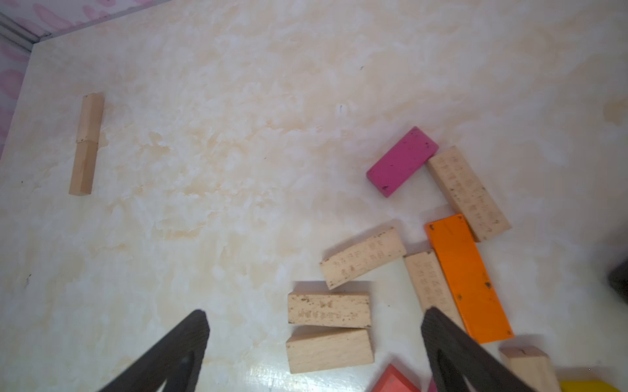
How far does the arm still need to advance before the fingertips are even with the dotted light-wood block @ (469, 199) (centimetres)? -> I'd say 10.1 cm.
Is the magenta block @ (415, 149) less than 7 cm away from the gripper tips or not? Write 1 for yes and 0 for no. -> 0
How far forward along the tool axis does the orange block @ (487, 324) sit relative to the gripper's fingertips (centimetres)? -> Roughly 4.6 cm ahead of the tips.
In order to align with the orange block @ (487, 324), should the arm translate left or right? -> Right for the orange block @ (487, 324).
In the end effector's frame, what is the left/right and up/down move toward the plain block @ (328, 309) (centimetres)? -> The gripper should go 1.4 cm right and 8.4 cm down.
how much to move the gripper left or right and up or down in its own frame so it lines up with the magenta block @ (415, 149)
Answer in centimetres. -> Go 9.3 cm right and 3.4 cm up.
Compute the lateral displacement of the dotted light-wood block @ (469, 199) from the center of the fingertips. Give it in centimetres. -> Estimate: 13.0 cm right.
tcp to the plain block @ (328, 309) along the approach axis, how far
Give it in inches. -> The plain block @ (328, 309): 2.8 in.
